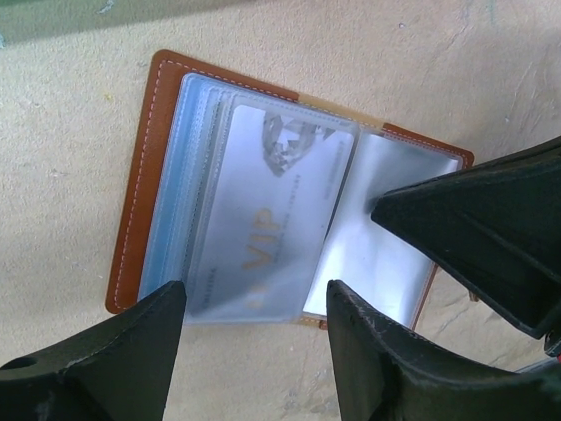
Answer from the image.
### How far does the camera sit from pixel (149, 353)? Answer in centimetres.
approx. 10.1 cm

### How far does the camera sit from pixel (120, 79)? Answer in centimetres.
approx. 14.0 cm

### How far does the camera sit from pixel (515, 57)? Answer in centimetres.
approx. 19.3 cm

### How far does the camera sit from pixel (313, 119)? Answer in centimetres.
approx. 15.4 cm

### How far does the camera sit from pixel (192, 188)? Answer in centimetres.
approx. 14.7 cm

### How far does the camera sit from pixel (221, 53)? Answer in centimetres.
approx. 14.9 cm

